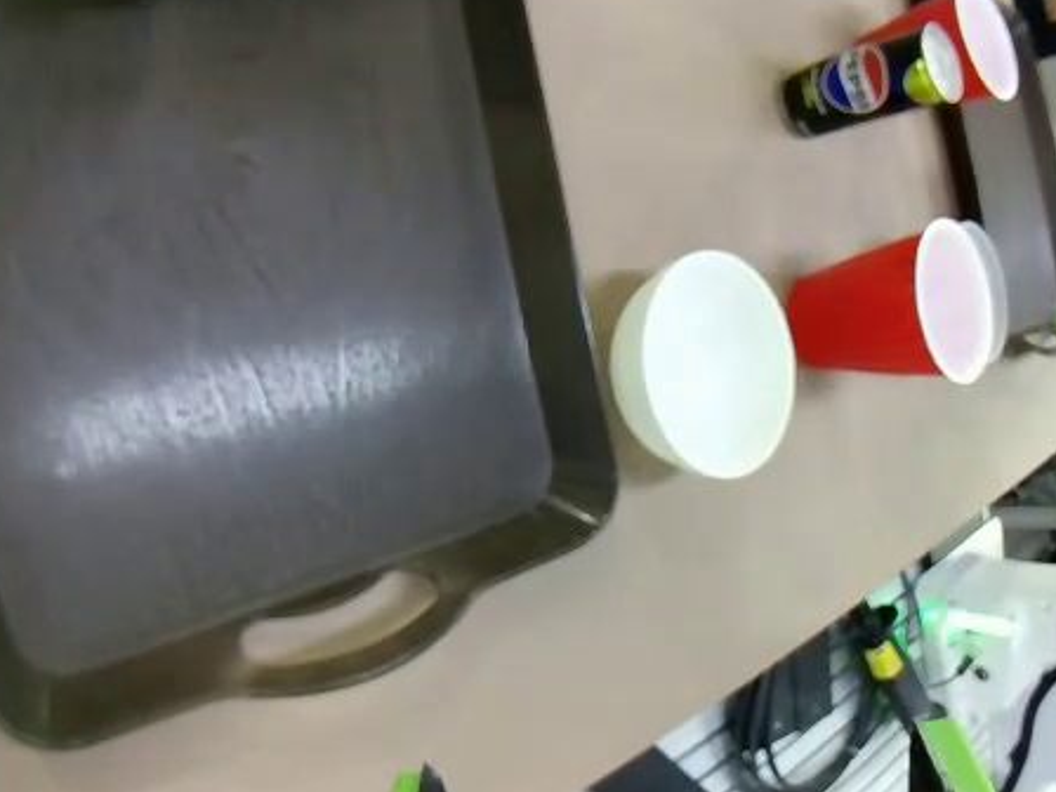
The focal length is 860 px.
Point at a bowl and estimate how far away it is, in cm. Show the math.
Location: (701, 354)
Edge pixels: (702, 251), (702, 474)
Apparent size = 474 - 251 = 223 px
True size ≈ 10.8 cm
Distance = focal length * true size / apparent size = 860 * 10.8 / 223 = 41.7 cm
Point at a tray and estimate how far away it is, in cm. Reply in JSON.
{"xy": [246, 347], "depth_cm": 29.6}
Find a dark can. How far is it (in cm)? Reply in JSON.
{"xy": [899, 76], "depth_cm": 47.5}
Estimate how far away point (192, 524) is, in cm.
27.9
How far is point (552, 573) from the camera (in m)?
0.40
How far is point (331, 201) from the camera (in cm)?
32.2
